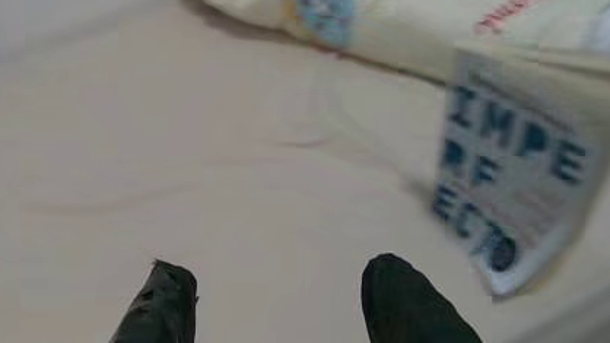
need width of the narrow white printed package at (537, 123)
Report lengths in cm.
Roughly 14.9 centimetres.

Need depth of the narrow white printed package at (537, 123) from the camera. Report lengths in cm.
I'd say 47.5 centimetres.

What is the real-world size of the narrow white printed package at (537, 123) at its longest, in cm?
I'd put the narrow white printed package at (537, 123) at 21.4 centimetres.

